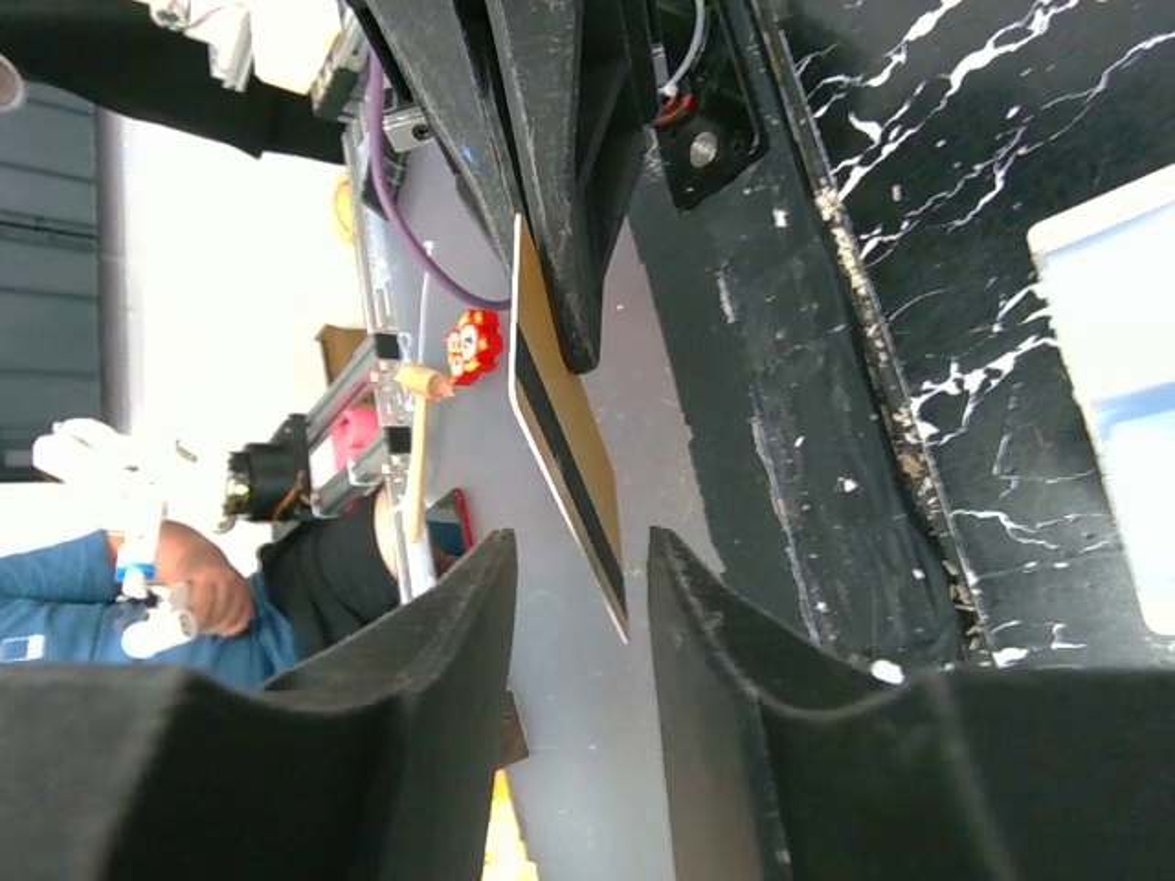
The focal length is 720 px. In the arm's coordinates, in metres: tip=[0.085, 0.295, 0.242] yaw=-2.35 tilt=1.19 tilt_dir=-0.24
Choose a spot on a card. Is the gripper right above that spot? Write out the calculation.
Card: at (560, 426)
Spot straight below the gripper: (1030, 515)
Error right in the picture ≈ 0.004 m
Error up in the picture ≈ 0.024 m
Picture right, in the arm's axes = (cos(yaw), sin(yaw)) = (cos(-2.35), sin(-2.35)) = (-0.703, -0.711)
Picture up, in the arm's axes = (-sin(yaw), cos(yaw)) = (0.711, -0.703)
Move = error right × picture right + error up × picture up = 0.004 × (-0.703, -0.711) + 0.024 × (0.711, -0.703) = (0.014, -0.020) m
Target = tip + move = (0.085, 0.295) + (0.014, -0.020) = (0.099, 0.275) m
Distance to move = √(0.014² + (-0.020)²) = 0.024 m
Lined up (within 0.02 m)? 0.024 ≥ 0.02, so no
